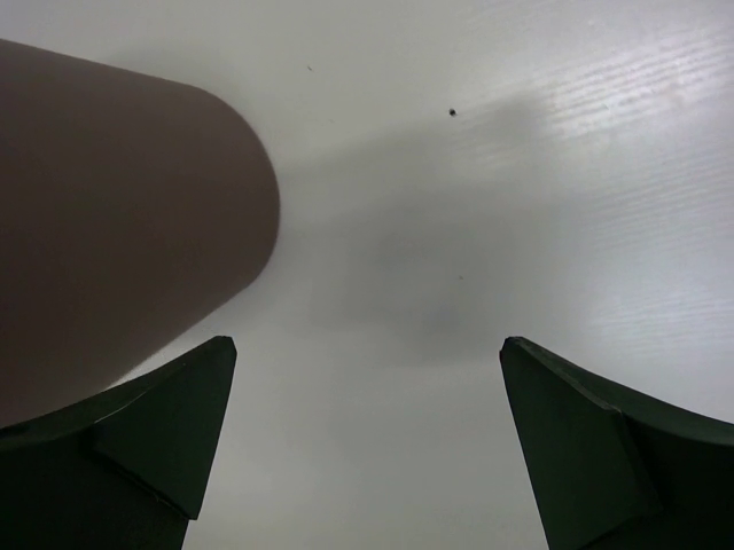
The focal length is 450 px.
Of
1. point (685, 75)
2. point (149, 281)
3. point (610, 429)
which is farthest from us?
point (685, 75)

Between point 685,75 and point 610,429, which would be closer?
point 610,429

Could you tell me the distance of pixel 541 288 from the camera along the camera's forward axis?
0.274 meters

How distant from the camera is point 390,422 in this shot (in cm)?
33.7

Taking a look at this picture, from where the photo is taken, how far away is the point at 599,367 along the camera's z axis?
0.279 metres

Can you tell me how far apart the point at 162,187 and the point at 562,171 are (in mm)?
207

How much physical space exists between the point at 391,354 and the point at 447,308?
2.15 inches

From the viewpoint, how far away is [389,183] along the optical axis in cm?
28.3

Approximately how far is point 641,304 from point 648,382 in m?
0.051

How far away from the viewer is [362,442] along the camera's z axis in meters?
0.351

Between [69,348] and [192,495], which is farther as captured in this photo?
[69,348]

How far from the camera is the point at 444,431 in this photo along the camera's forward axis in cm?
32.6

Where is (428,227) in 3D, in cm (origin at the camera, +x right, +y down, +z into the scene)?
(3.3, -3.3, 28.4)

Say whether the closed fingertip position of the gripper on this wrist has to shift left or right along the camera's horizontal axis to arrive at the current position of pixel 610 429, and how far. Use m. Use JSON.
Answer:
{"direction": "right", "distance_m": 0.046}

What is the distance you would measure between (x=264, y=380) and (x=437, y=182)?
208 mm

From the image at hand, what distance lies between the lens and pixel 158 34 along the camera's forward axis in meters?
0.297

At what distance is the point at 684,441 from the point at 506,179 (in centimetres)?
21.7

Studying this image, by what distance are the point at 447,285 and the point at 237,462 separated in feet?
0.836

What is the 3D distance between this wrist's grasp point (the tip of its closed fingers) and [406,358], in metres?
0.173

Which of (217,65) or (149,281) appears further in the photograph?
(217,65)

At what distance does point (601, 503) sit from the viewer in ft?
0.281

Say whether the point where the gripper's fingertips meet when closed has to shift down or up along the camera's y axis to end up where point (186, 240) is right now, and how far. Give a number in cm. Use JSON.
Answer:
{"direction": "up", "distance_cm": 4.1}

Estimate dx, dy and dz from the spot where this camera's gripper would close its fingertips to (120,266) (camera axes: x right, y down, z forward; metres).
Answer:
(-0.096, -0.027, 0.024)

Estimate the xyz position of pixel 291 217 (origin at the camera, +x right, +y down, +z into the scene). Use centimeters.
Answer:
(-5.7, -4.4, 31.0)

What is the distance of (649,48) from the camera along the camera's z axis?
0.732ft

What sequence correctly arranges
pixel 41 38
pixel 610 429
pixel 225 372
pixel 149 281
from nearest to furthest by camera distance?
pixel 610 429
pixel 225 372
pixel 149 281
pixel 41 38

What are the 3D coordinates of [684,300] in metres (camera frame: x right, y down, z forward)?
(0.175, 0.011, 0.253)
